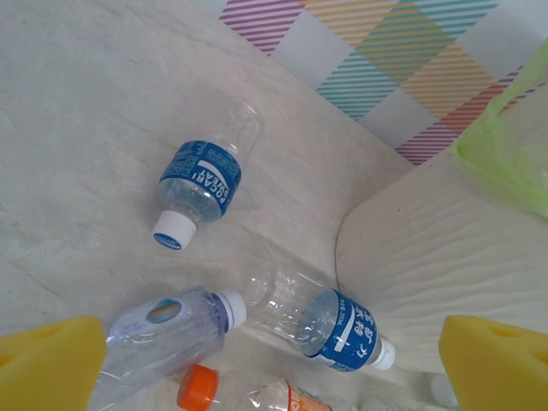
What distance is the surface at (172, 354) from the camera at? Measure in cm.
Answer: 26 centimetres or so.
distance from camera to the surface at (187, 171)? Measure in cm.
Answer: Maybe 27 centimetres.
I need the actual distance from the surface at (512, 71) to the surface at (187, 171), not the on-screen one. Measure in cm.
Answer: Close to 44 centimetres.
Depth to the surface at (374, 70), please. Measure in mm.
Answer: I'd estimate 478 millimetres.
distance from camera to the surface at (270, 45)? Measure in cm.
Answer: Roughly 48 centimetres from the viewpoint.
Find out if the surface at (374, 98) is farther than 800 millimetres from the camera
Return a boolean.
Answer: False
